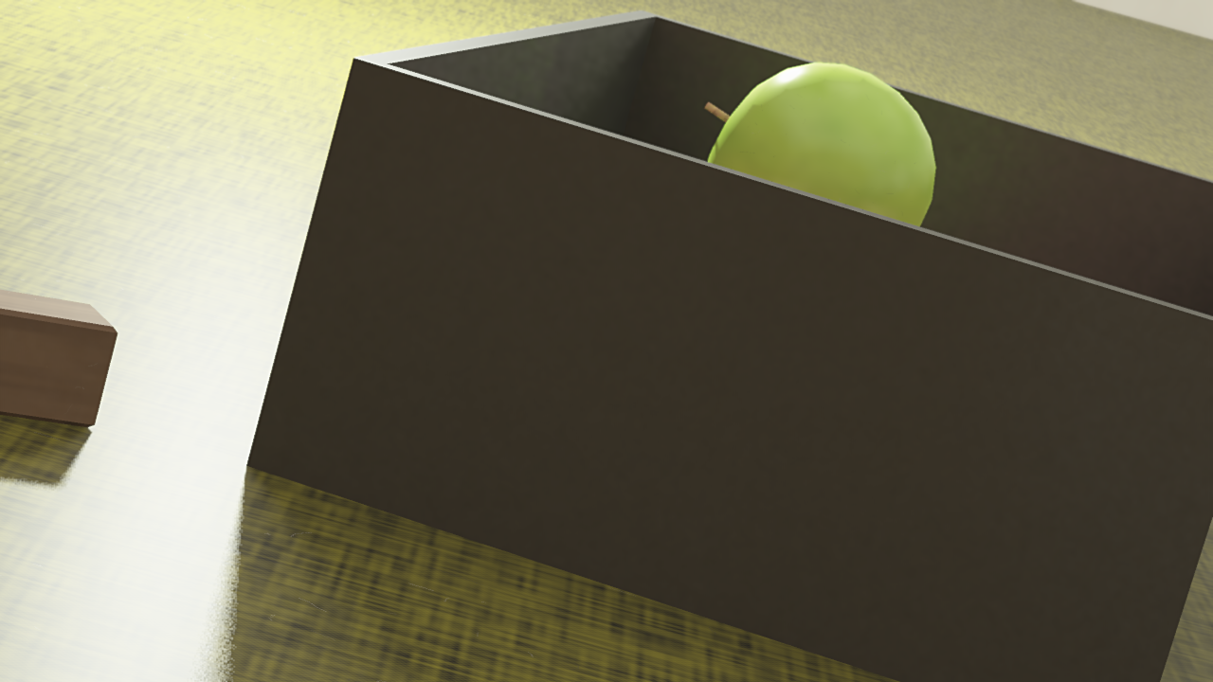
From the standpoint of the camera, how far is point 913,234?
0.904 metres

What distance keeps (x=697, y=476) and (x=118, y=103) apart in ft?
2.112

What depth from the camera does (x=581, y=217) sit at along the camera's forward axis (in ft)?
3.028

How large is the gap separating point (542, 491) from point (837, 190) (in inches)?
9.30

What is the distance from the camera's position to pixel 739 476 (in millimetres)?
923

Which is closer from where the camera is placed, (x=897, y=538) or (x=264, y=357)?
(x=897, y=538)

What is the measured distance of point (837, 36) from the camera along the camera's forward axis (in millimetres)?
2869

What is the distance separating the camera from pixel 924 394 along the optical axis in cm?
90.8

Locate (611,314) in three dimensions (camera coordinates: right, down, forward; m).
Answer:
(0.001, -0.007, 0.925)

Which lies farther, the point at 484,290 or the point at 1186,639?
the point at 1186,639

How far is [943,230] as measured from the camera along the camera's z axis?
127.7 centimetres

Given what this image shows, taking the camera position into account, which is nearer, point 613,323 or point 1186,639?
point 613,323

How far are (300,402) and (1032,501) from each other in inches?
8.11

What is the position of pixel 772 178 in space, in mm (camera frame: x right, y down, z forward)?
(56, -55, 1135)

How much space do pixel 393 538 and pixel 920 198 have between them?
301 mm

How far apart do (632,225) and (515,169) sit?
0.036m

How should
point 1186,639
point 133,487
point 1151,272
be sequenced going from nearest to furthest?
point 133,487 < point 1186,639 < point 1151,272

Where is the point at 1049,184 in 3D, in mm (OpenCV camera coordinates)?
(166, -59, 1266)

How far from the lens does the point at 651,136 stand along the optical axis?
129.7 cm

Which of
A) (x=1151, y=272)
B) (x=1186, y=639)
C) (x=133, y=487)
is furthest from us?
(x=1151, y=272)

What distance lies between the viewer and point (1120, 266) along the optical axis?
1.264 metres

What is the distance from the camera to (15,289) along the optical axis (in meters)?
1.090

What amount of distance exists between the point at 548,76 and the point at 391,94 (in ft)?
0.705
